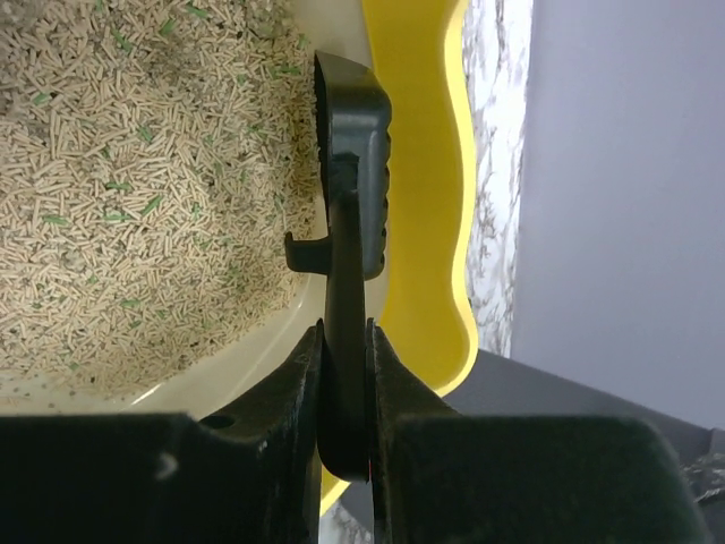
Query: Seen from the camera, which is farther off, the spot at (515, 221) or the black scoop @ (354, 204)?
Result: spot at (515, 221)
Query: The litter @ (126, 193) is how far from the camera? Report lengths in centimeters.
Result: 21.3
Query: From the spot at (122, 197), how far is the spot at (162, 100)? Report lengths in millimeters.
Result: 50
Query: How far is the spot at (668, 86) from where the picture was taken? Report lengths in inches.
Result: 18.2
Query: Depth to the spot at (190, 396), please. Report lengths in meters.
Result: 0.295
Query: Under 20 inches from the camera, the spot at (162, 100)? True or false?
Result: True.
